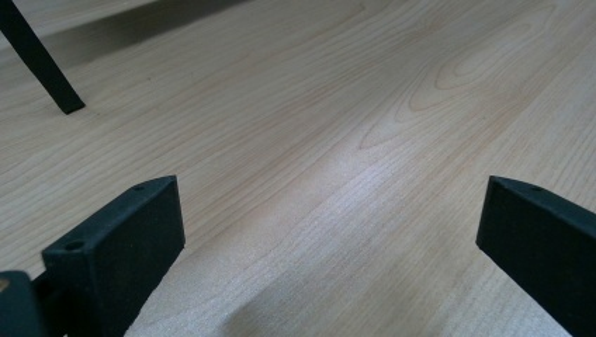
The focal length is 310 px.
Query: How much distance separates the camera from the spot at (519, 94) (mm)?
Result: 145 mm, roughly.
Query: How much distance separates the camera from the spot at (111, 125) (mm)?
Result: 143 mm, roughly.
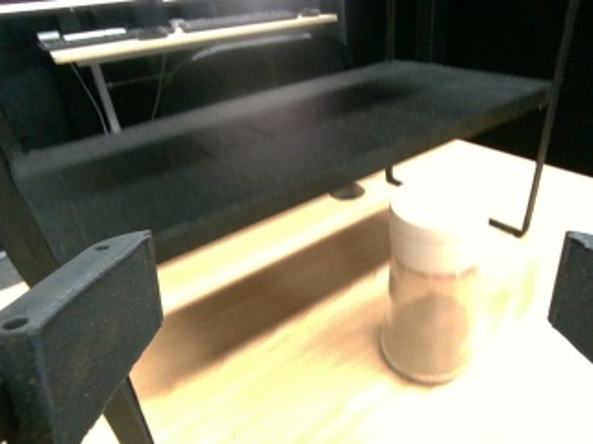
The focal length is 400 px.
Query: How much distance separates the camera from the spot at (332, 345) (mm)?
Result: 296 mm, roughly.
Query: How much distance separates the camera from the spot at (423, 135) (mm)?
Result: 247 mm, roughly.
